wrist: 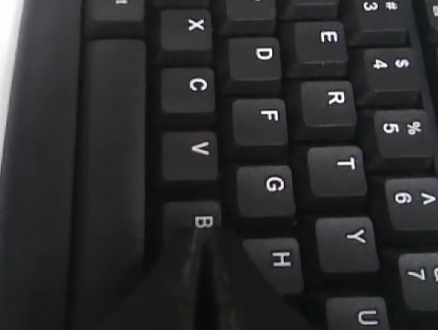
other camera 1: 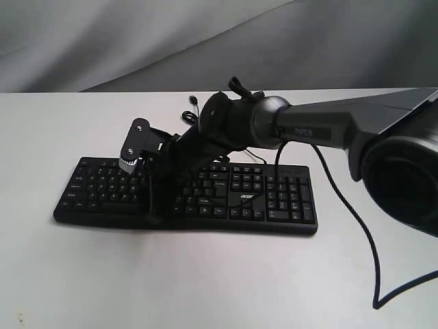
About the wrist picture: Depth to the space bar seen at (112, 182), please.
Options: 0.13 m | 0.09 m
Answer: 0.13 m
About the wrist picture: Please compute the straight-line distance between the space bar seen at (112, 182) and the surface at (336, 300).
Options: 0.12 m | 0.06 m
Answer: 0.06 m
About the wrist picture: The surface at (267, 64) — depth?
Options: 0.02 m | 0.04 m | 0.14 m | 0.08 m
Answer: 0.14 m
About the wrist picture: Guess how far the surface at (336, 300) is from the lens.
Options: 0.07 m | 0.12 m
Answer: 0.12 m
